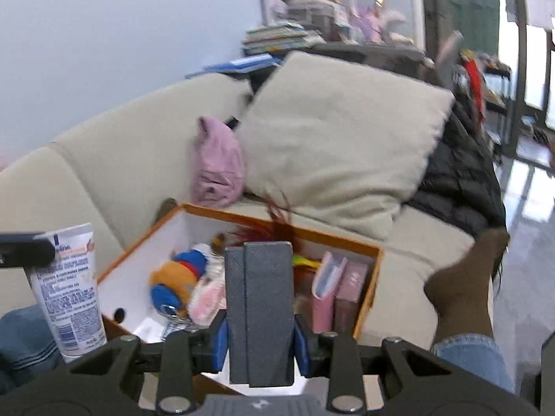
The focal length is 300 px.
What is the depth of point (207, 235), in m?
0.449
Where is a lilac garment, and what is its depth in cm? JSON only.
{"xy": [220, 168], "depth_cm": 59.5}
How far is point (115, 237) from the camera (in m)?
0.524
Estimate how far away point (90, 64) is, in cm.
57.3
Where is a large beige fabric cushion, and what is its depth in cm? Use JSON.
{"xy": [342, 136], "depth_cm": 53.0}
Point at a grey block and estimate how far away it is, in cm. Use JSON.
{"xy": [268, 260], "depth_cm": 12.4}
